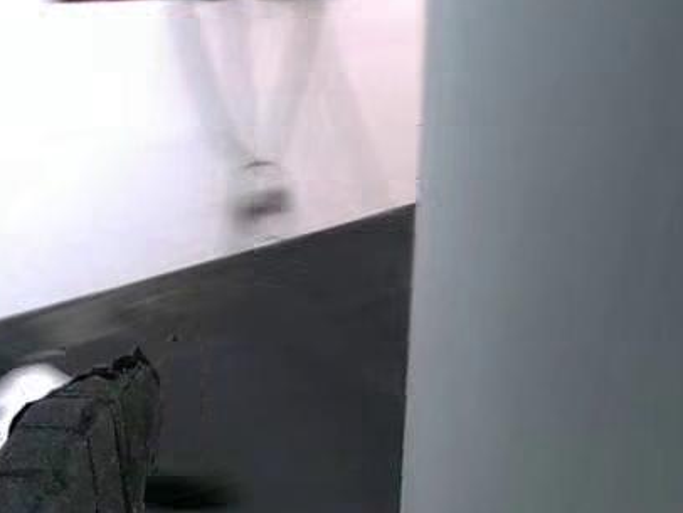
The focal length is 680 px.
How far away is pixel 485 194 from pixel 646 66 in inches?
0.71

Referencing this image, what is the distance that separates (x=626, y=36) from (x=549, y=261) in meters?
0.027

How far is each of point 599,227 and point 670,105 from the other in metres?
0.022

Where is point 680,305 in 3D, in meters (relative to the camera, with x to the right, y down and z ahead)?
(0.022, 0.003, 0.044)

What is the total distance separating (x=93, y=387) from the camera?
0.296 ft

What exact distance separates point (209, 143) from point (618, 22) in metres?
0.811

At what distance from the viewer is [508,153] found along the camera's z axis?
6.8cm

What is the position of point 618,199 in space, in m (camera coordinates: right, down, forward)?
(0.023, -0.005, 0.059)

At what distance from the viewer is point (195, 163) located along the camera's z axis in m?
0.838

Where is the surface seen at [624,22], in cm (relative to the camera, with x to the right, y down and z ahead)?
(2.5, -2.1, 6.2)

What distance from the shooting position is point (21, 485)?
6.9cm

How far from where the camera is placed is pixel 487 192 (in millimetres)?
70

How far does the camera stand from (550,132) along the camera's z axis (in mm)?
66

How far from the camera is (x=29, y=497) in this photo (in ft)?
0.216

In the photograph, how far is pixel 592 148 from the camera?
64 mm

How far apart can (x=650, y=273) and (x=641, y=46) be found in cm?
2.7

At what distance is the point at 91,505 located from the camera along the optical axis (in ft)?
0.237
